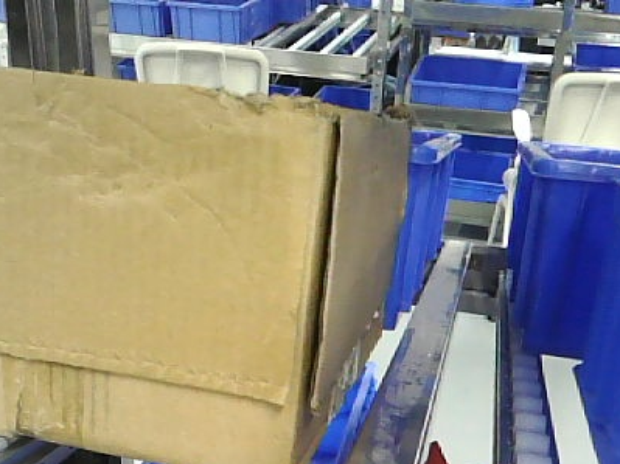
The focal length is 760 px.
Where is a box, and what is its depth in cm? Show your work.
Pixel: (117, 267)
Endpoints: (76, 444), (116, 80)
Span in the image = sqrt((116 - 76)^2 + (444 - 80)^2) = 366 px
Actual span: about 19.4 cm
Distance = focal length * actual span / span in the image = 760 * 19.4 / 366 = 40.3 cm
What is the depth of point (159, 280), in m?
0.378
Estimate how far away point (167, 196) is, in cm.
36.6
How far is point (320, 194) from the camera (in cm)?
35.6
